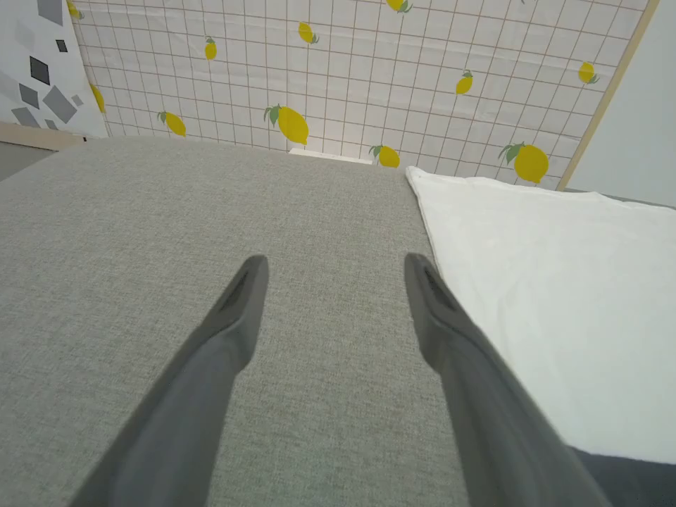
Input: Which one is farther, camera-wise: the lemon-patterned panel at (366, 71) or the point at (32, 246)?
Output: lemon-patterned panel at (366, 71)
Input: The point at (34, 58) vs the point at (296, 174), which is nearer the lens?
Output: point at (296, 174)
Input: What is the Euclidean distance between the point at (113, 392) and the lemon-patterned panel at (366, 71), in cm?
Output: 75.9
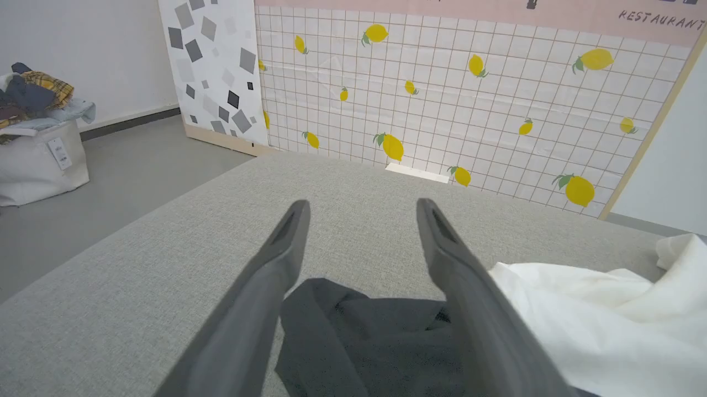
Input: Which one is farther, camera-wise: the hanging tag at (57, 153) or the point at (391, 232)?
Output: hanging tag at (57, 153)
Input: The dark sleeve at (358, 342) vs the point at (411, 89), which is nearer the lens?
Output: dark sleeve at (358, 342)
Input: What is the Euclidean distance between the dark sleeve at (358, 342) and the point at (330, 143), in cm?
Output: 90.0
